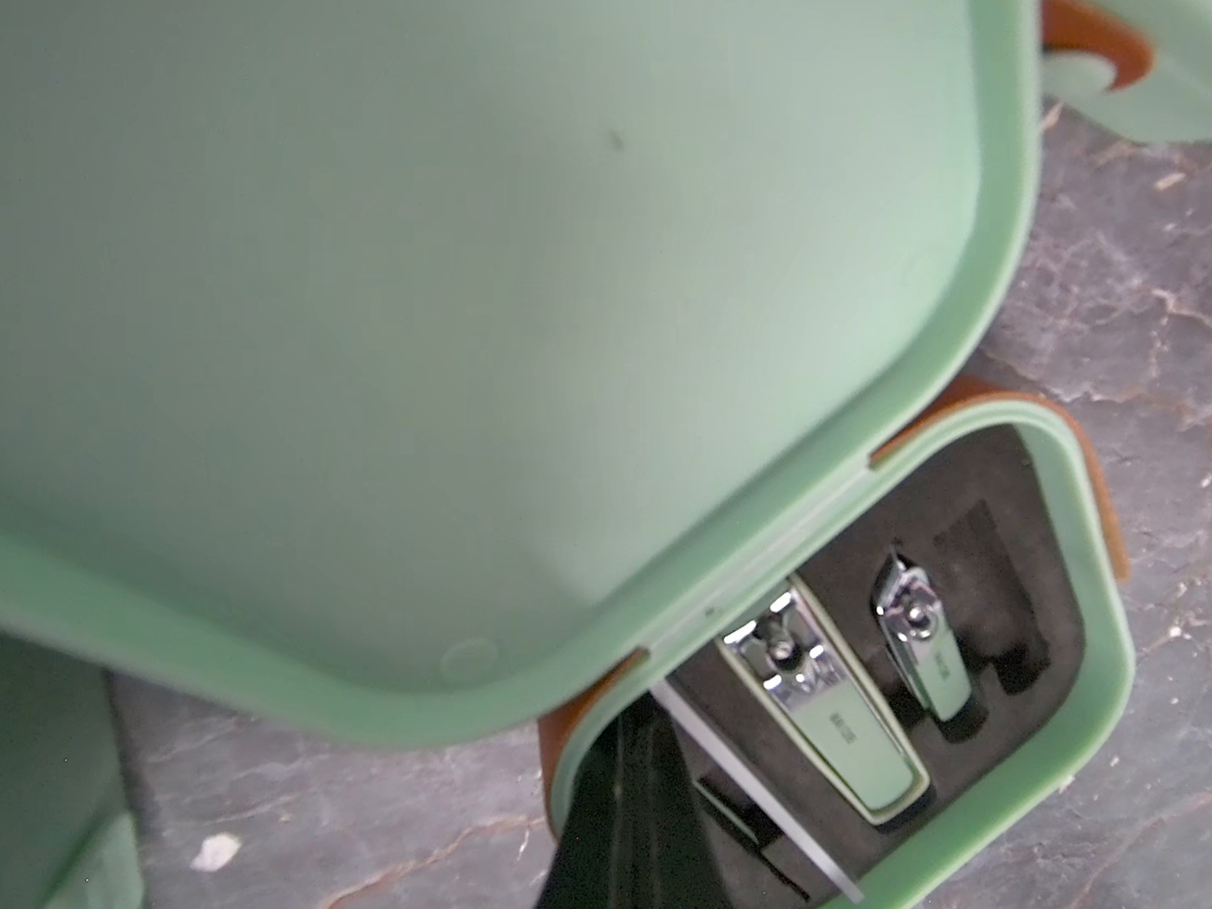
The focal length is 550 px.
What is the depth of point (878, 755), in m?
0.118
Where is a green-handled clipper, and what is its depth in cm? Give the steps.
Location: (800, 670)
Edge pixels: (791, 737), (866, 678)
Apparent span = √((866 - 791)² + (737 - 678)²) = 95 px
Actual span ≈ 1.8 cm
Depth = focal length · actual span / apparent span = 550 · 1.8 / 95 = 10.4 cm
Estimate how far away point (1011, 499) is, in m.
0.103
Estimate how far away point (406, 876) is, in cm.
11.1
